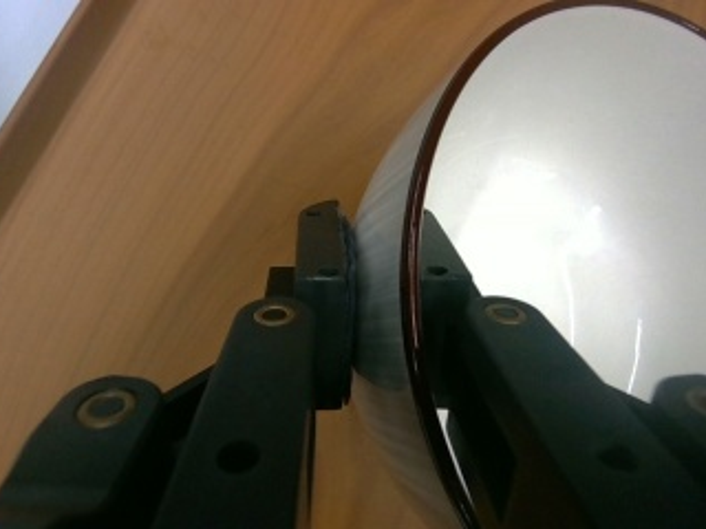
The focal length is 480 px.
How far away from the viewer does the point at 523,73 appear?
0.118m

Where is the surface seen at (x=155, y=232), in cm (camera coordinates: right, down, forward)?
(-6.4, -1.0, 15.1)

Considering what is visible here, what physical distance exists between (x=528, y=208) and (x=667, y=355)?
0.203 ft

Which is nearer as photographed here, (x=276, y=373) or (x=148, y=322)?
(x=276, y=373)

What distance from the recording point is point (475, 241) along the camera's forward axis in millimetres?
157

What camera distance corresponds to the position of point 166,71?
6.02 inches

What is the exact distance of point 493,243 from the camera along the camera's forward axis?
156 mm

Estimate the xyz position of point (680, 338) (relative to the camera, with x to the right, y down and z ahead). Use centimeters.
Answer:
(9.7, 2.2, 14.7)

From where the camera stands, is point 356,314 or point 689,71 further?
point 689,71

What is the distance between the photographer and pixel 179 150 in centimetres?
15.3

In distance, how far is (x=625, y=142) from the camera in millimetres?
135

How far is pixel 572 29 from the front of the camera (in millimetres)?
109

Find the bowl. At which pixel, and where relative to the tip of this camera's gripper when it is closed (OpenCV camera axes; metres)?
(610, 221), offset (0.079, -0.008, 0.041)

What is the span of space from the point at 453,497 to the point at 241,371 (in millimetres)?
35

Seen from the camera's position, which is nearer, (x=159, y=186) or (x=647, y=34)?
(x=647, y=34)

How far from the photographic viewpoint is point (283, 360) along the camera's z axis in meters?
0.066

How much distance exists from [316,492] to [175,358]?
0.210 ft

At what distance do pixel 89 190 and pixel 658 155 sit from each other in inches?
6.63
